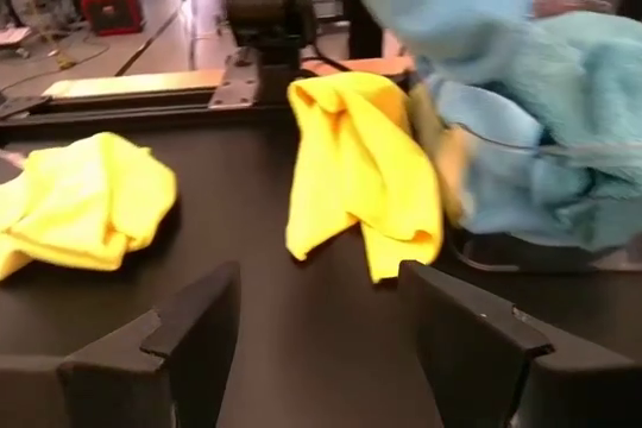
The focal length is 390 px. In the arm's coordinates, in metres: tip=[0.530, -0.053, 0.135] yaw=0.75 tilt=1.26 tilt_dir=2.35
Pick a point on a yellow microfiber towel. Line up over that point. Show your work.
Yellow microfiber towel: pixel (363, 172)
Spot straight below the gripper: below the picture
Offset right in the picture ≈ 0.046 m
Offset up in the picture ≈ 0.202 m
Picture right, in the arm's axes = (cos(yaw), sin(yaw)) = (cos(0.75), sin(0.75)) = (0.732, 0.682)
Picture up, in the arm's axes = (-sin(yaw), cos(yaw)) = (-0.682, 0.732)
Move = offset right × picture right + offset up × picture up = 0.046 × (0.732, 0.682) + 0.202 × (-0.682, 0.732) = (-0.104, 0.179) m
Target = tip + move = (0.530, -0.053) + (-0.104, 0.179) = (0.426, 0.126) m
Length of the move = √((-0.104)² + 0.179²) = 0.207 m
Lined up before the move (within 0.02 m)? 0.207 ≥ 0.02, so no
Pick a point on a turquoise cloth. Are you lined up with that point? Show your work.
Turquoise cloth: pixel (572, 64)
Spot straight below the gripper: below the picture
Offset right in the picture ≈ 0.148 m
Offset up in the picture ≈ 0.141 m
Picture right, in the arm's axes = (cos(yaw), sin(yaw)) = (cos(0.75), sin(0.75)) = (0.732, 0.682)
Picture up, in the arm's axes = (-sin(yaw), cos(yaw)) = (-0.682, 0.732)
Move = offset right × picture right + offset up × picture up = 0.148 × (0.732, 0.682) + 0.141 × (-0.682, 0.732) = (0.012, 0.204) m
Target = tip + move = (0.530, -0.053) + (0.012, 0.204) = (0.542, 0.151) m
Length of the move = √(0.012² + 0.204²) = 0.204 m
Lined up (within 0.02 m)? 0.204 ≥ 0.02, so no
